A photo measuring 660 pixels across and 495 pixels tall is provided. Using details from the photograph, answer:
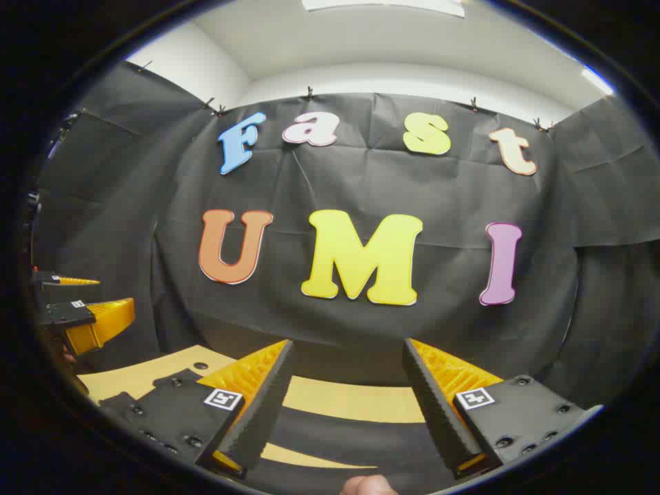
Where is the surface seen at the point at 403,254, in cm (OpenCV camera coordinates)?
(22.8, 2.5, 65.4)

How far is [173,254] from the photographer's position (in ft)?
2.318

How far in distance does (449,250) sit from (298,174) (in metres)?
0.607

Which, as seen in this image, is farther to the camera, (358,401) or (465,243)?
(465,243)

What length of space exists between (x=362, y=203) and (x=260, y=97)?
85.4cm

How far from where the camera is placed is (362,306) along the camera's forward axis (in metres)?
0.644

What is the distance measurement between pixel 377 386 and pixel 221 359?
1.956 ft

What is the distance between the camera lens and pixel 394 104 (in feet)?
2.552

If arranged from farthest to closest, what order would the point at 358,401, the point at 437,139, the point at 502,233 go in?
the point at 437,139
the point at 502,233
the point at 358,401

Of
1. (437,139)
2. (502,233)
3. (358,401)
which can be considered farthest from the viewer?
(437,139)

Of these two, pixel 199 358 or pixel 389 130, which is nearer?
pixel 199 358

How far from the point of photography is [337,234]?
2.302 ft

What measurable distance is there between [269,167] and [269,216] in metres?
0.225

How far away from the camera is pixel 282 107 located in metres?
0.805

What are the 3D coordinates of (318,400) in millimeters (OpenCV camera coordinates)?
(-47, 524, 516)

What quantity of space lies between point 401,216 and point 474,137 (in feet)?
1.933

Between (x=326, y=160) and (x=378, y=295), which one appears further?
(x=326, y=160)

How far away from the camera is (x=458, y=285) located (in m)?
0.605

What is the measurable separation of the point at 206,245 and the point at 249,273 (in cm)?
21.2

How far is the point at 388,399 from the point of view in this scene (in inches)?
20.50

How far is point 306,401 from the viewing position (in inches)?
19.73

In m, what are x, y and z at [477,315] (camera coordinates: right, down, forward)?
(0.486, 0.258, 0.580)

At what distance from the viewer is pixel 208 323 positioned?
0.697 m
